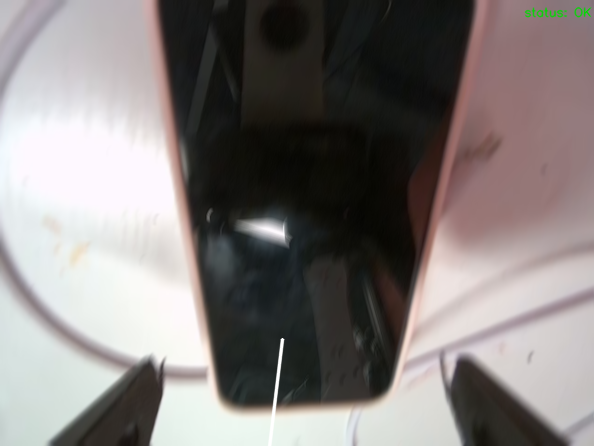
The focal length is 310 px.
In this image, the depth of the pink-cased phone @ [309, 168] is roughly 86 millimetres.
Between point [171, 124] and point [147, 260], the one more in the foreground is point [171, 124].
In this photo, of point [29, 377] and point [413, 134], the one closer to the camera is point [413, 134].
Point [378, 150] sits 84 millimetres from the camera.
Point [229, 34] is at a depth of 68 millimetres.
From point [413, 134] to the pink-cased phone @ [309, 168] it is 29 millimetres.
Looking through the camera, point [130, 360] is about 135 millimetres away.
